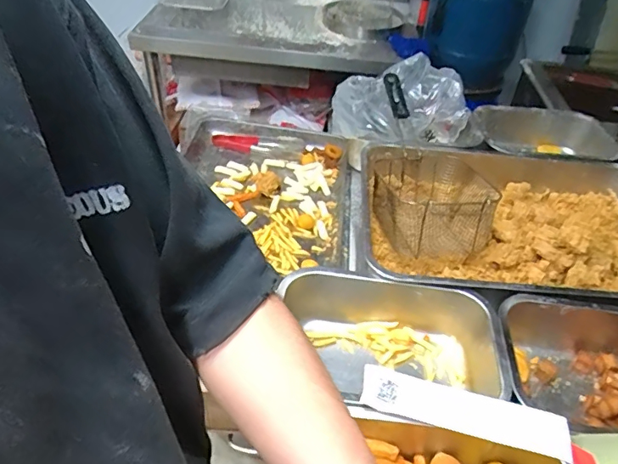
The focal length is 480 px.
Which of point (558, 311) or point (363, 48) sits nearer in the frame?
point (558, 311)

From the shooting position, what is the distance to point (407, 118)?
999mm

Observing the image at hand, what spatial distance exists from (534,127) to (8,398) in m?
1.152

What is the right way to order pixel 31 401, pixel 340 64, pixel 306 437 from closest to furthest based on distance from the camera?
pixel 31 401, pixel 306 437, pixel 340 64

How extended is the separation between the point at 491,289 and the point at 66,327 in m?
0.609

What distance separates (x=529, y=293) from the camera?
2.257 ft

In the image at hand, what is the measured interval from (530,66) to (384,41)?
51.2cm

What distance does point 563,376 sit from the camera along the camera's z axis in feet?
2.332

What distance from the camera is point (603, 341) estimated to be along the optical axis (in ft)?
2.349

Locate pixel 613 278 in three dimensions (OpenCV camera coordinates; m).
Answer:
(0.542, 0.082, 0.825)

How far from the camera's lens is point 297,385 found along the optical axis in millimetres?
315

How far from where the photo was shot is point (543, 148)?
1137mm

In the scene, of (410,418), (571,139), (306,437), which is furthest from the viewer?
(571,139)

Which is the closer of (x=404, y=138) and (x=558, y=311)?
(x=558, y=311)

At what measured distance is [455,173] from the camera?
3.094ft

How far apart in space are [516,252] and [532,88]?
0.884 metres

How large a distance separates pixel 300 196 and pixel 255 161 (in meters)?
0.178

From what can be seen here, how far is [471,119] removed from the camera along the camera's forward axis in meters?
1.058

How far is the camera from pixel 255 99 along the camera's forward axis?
80.05 inches

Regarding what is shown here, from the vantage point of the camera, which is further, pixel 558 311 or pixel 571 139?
pixel 571 139

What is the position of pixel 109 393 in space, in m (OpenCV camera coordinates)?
(-0.101, 0.082, 0.252)

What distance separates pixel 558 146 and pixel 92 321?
116.2 cm

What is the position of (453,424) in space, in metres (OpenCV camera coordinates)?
(0.164, 0.217, 0.533)
